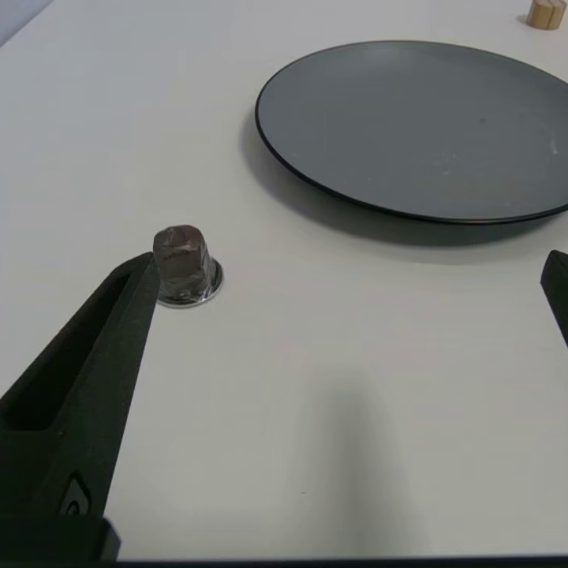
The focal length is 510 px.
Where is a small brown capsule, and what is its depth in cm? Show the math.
Pixel: (184, 263)
Endpoints: (183, 225), (193, 306)
Span in pixels = sqrt((193 - 183)^2 + (306 - 225)^2) = 82 px
Physical span ≈ 3.8 cm
Depth = focal length * physical span / span in pixels = 510 * 3.8 / 82 = 23.6 cm
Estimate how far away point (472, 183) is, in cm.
30.0
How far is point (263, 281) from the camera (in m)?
0.249
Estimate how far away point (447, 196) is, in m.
0.291
